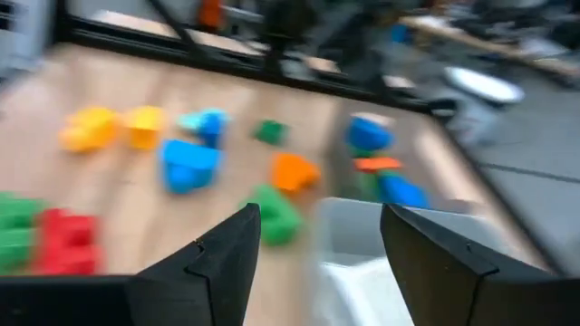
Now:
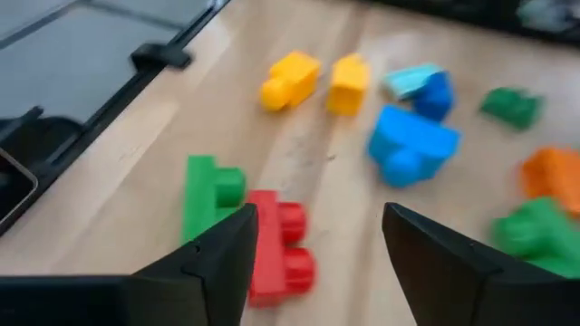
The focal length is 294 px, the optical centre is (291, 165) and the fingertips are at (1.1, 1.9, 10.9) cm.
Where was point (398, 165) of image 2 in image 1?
[176, 179]
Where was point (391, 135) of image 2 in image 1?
[168, 159]
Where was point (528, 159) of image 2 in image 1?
[273, 164]
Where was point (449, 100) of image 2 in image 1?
[218, 132]
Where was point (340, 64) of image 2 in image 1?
[136, 112]
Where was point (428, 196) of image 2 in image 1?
[205, 198]
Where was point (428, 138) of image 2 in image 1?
[198, 158]
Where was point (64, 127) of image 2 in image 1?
out of view
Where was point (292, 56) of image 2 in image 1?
[93, 110]
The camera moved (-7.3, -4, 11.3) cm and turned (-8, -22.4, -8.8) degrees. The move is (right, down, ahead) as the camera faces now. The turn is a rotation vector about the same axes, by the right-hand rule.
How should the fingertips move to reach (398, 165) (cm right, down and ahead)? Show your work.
Match in image 1: (176, 179)
Lens distortion: small
Without the rotation = (176, 179) rotated by (8, 22.4, 8.8) degrees = (298, 130)
Shift in x = 298 - 398 = -100 px
Pixels from centre = 298 - 291 = 7 px
Depth = (focal length · move right - pixels from centre · move ahead) / shift = (294 · (-7.3) - 7 · 11.3) / (-100) = (-2146.2 - 79.1) / (-100) = -2225.3 / (-100) = 22.3 cm
Right of the camera = (x - centre x) · depth / focal length = (398 - 291) · 22.3 / 294 = 8.1 cm
Down from the camera = (y - centre y) · depth / focal length = (165 - 165) · 22.3 / 294 = 0.0 cm
From the fingertips = (right, down, depth) - fingertips = (8.1, 0.0, 22.3) - (1.1, 1.9, 10.9) = (7.0, -1.9, 11.4) cm
If I closed now, would that point be between the fingertips? no
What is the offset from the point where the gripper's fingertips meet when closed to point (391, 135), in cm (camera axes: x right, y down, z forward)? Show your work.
Match in image 1: (168, 159)
Lens distortion: small
Without the rotation = (168, 159) rotated by (8, 22.4, 8.8) degrees = (294, 110)
Shift in x = 294 - 391 = -97 px
Pixels from centre = 294 - 291 = 3 px
Depth = (focal length · move right - pixels from centre · move ahead) / shift = (294 · (-7.3) - 3 · 11.3) / (-97) = (-2146.2 - 33.9) / (-97) = -2180.1 / (-97) = 22.5 cm
Right of the camera = (x - centre x) · depth / focal length = (391 - 291) · 22.5 / 294 = 7.7 cm
Down from the camera = (y - centre y) · depth / focal length = (135 - 165) · 22.5 / 294 = -2.3 cm
From the fingertips = (right, down, depth) - fingertips = (7.7, -2.3, 22.5) - (1.1, 1.9, 10.9) = (6.6, -4.2, 11.6) cm
If I closed now, would that point be between the fingertips? no
